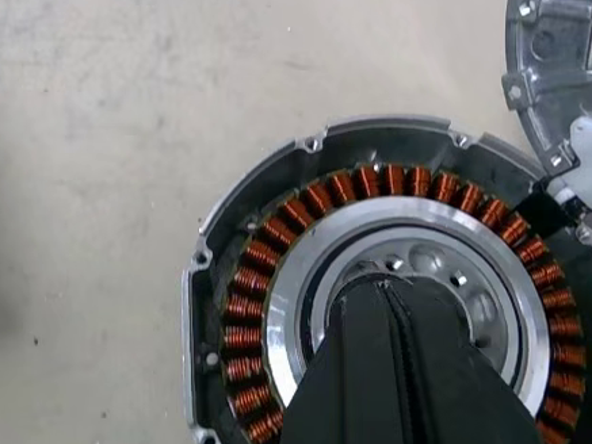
Query: Which of these is closer to the viewer: the spot at pixel (x=31, y=244) or the spot at pixel (x=577, y=351)?
Result: The spot at pixel (x=577, y=351)
Query: Give me the range from the camera to the spot at pixel (x=508, y=69).
Result: 113 millimetres
Query: Give me the depth of the spot at pixel (x=187, y=125).
Result: 144 millimetres
Query: Give me the depth of the spot at pixel (x=191, y=133).
Result: 143 millimetres
Query: how about the spot at pixel (x=2, y=260), is it farther than 89 millimetres from the camera
Result: Yes
Query: What distance is the spot at pixel (x=118, y=210) from the camera at?
Result: 134 millimetres
